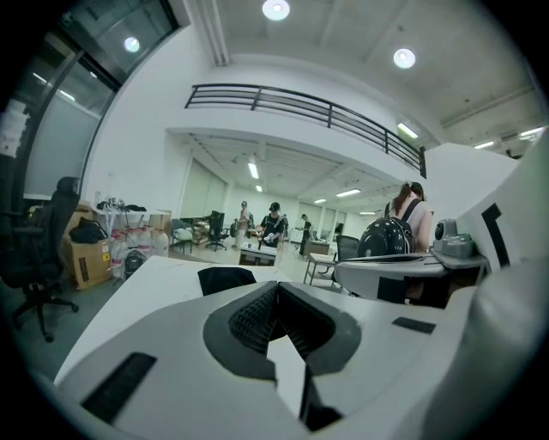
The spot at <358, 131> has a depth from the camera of 7.1 feet.
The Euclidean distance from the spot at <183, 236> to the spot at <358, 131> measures 14.6 feet.
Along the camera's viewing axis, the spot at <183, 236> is 8.4 feet out.
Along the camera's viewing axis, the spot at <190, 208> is 11.5 feet out.
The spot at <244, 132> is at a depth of 6.3 feet.
